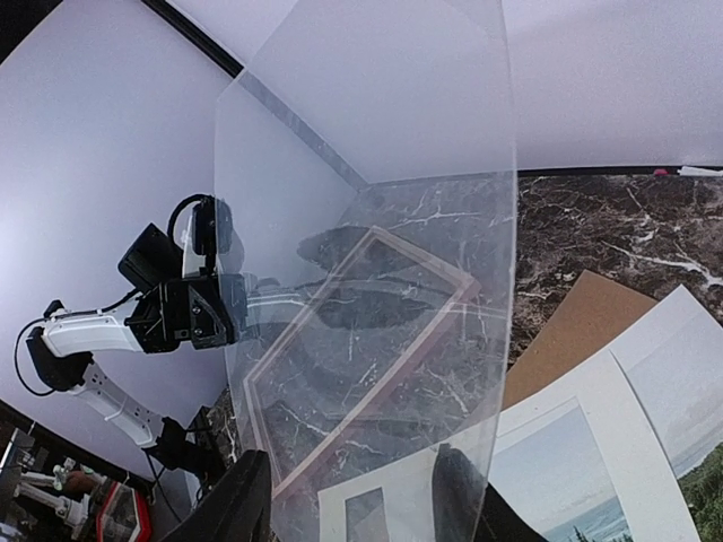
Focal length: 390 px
Q1. What depth would a depth sensor at the camera report for the spot at pixel (46, 468), in centimeters? Roughly is fine. Tell me briefly.
A1. Its depth is about 99 centimetres.

Q2. Depth-wise, how much farther is the spot at pixel (171, 382) than the spot at pixel (567, 141), in centimeters? Roughly is fine. Tell me briefly.
A2. 38 centimetres behind.

Q3. What is the depth value of the spot at pixel (593, 133), in centimeters? Roughly is fine. Tell me briefly.
A3. Close to 43 centimetres.

